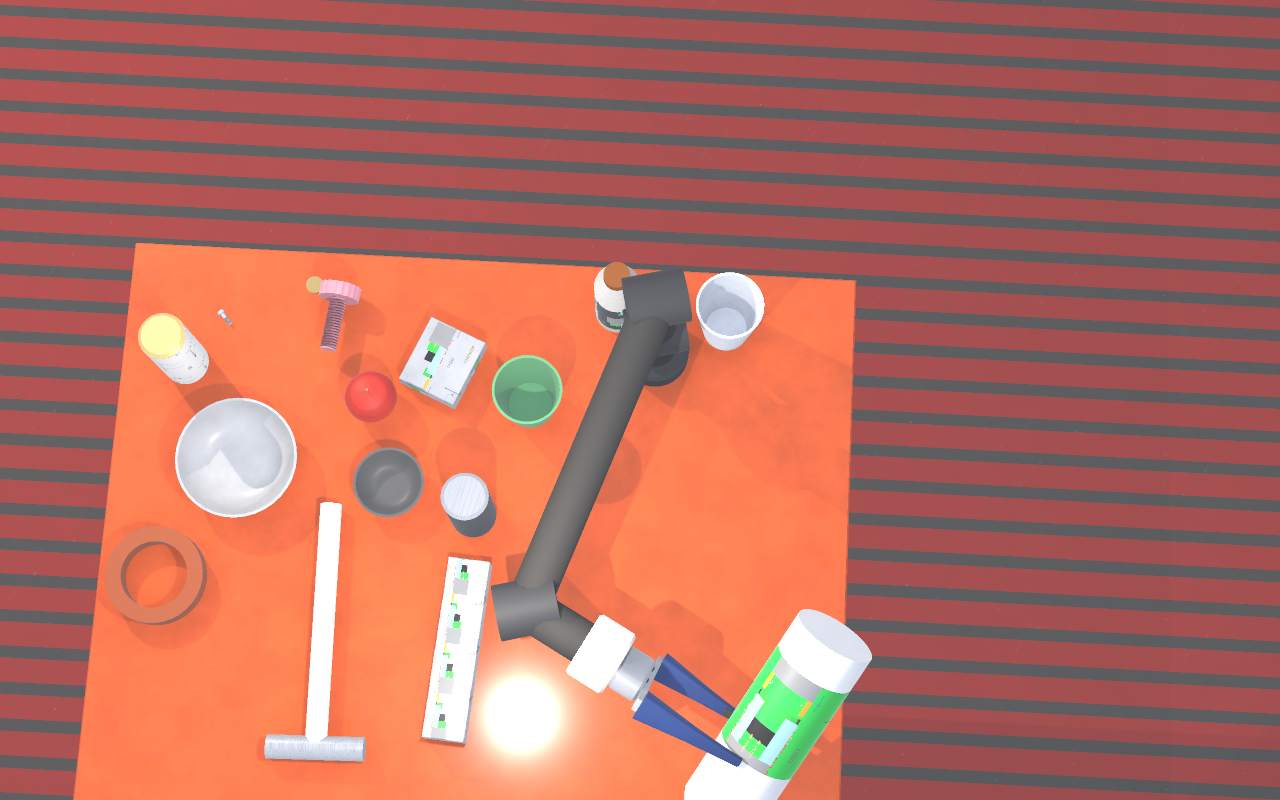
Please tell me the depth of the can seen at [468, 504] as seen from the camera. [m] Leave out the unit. 2.17
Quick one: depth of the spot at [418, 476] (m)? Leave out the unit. 2.30
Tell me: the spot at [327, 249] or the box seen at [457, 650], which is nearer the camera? box seen at [457, 650]
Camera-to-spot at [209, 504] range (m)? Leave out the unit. 2.28
